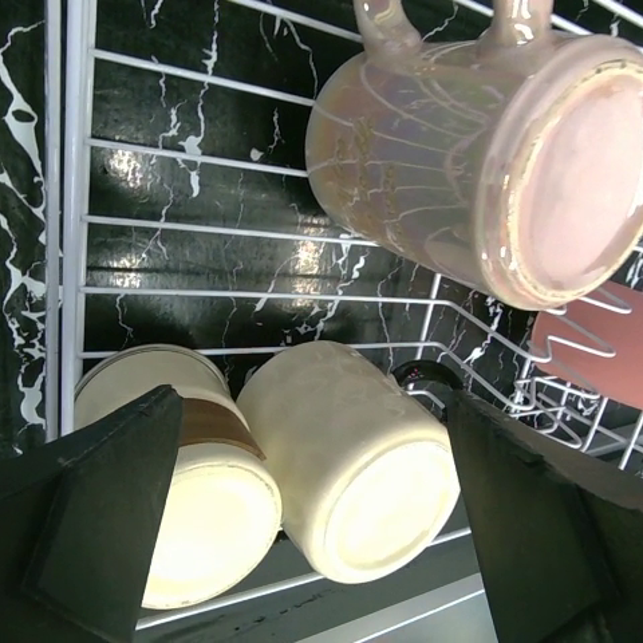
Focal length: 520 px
For someone behind the camera facing the same way, is the pinkish mug on their left-hand side? Answer in JSON.
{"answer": "no"}

If you faced the camera, which of your ears, right or left, would be nearer to the pinkish mug? Answer in JSON.
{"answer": "left"}

Trimming the picture strip by strip from its top, does the handle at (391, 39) survive longer than the pinkish mug? Answer in JSON.
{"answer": "no"}

